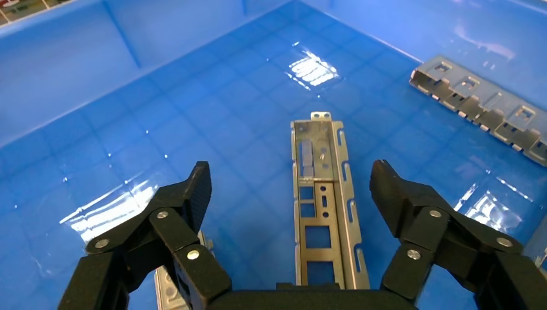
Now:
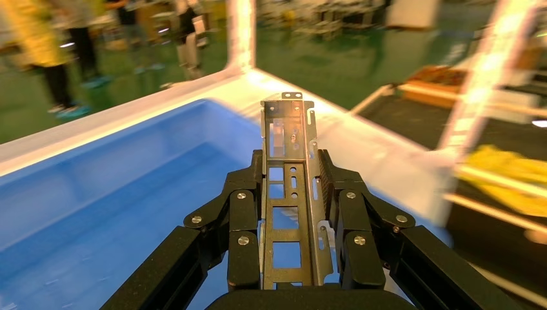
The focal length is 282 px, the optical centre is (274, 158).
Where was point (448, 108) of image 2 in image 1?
out of view
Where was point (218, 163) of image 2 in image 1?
[314, 32]
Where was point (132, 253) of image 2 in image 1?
[202, 141]
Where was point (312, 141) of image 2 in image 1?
moved
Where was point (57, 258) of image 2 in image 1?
[118, 141]
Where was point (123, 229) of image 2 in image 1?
[191, 112]
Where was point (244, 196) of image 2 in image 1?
on the gripper
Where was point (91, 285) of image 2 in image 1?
[155, 176]
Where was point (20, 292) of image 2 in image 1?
[83, 175]
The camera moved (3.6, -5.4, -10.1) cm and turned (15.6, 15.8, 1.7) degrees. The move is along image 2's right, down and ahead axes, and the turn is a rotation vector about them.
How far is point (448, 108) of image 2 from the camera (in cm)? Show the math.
Same point in image 1: out of view, so can't triangulate
Estimated depth ≈ 139.8 cm
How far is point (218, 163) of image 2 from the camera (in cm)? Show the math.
Same point in image 1: (314, 32)
Lens distortion: small
With the camera's turn undone = (314, 32) rotated by (-15.6, -15.8, -1.7) degrees = (233, 116)
Disparity in y = 116 − 163 = -47 px
Pixels from centre = 116 − 158 = -42 px
Depth = (focal length × move down − pixels from centre × move ahead) / disparity = (282 × (-5.4) − (-42) × (-10.1)) / (-47) = (-1522.8 − 424.2) / (-47) = -1947 / (-47) = 41.4 cm
